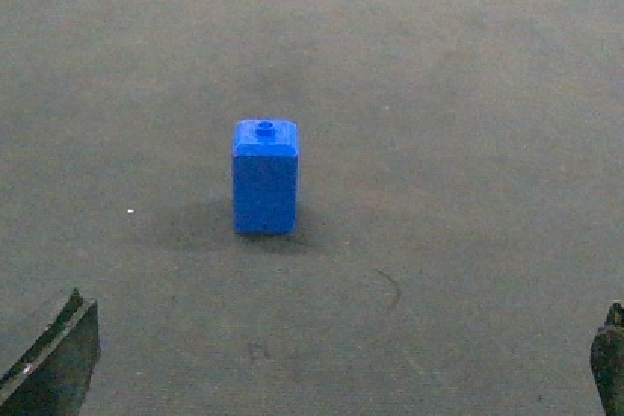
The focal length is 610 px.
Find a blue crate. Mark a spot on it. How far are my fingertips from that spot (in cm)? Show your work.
Where the fingertips would meet: at (352, 294), depth ≈ 10.0 cm
Blue crate: at (265, 150), depth ≈ 41.7 cm
Forward = object depth − fingertip depth = 41.7 − 10.0 = 31.7 cm
Right of the fingertips ≈ -3.2 cm
Down from the fingertips ≈ -2.7 cm
Distance = √(forward² + right² + down²) = √(31.7² + (-3.2)² + (-2.7)²) = 32.0 cm
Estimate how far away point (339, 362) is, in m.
0.353
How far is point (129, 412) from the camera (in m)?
0.320
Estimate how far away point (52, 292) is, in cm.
39.1
